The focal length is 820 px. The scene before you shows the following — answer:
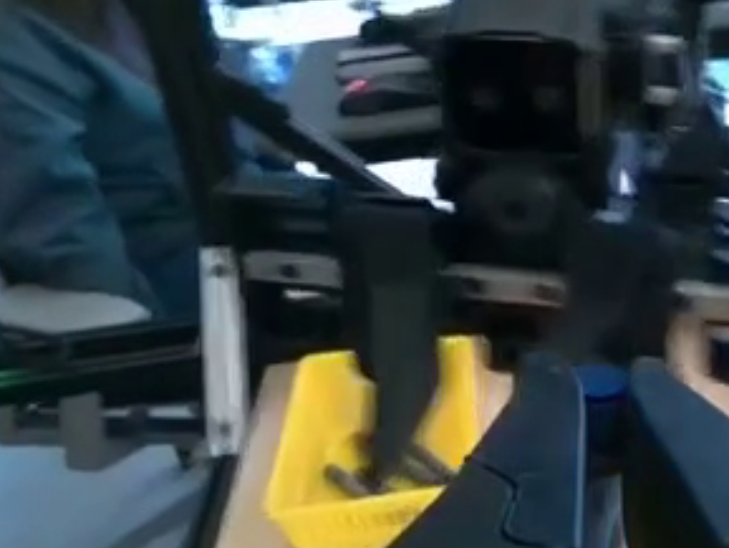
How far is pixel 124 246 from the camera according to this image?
1.27m

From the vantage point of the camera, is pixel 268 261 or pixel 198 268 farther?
pixel 198 268

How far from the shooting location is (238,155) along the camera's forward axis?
61.4 centimetres

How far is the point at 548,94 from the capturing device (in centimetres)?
22.3

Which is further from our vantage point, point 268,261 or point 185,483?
point 185,483

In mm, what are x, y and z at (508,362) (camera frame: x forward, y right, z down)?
(257, 46, 28)

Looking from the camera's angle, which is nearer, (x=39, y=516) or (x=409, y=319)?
(x=409, y=319)

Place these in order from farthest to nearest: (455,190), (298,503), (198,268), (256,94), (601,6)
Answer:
(198,268)
(256,94)
(298,503)
(455,190)
(601,6)

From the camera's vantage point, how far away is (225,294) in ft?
2.09

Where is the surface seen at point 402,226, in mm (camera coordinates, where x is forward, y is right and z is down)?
(232, 11, -13)

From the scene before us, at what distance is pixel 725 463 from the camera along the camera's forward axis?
0.07 meters

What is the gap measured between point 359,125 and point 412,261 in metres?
0.86

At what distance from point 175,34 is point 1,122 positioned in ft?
2.17

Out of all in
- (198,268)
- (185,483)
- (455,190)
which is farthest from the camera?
(185,483)

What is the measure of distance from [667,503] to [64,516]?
6.700ft

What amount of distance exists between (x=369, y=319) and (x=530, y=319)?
5.5 centimetres

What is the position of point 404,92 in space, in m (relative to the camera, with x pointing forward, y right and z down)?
(1.093, 0.056, -0.241)

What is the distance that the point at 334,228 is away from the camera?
25.2 cm

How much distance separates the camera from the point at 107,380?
2.337 feet

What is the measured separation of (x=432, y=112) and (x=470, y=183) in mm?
844

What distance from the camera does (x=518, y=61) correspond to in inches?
8.68

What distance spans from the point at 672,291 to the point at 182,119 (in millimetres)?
452

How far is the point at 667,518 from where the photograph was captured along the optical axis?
71 millimetres
